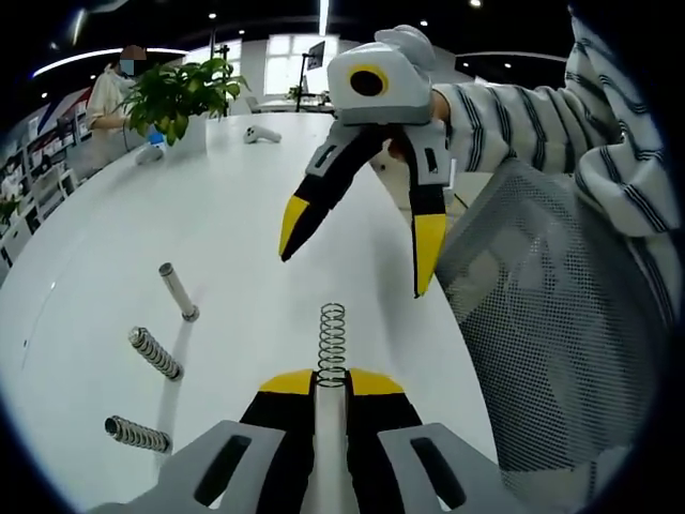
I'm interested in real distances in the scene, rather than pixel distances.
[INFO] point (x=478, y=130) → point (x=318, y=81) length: 456 cm.
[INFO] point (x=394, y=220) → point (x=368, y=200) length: 6 cm.
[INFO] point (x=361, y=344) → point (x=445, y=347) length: 8 cm.
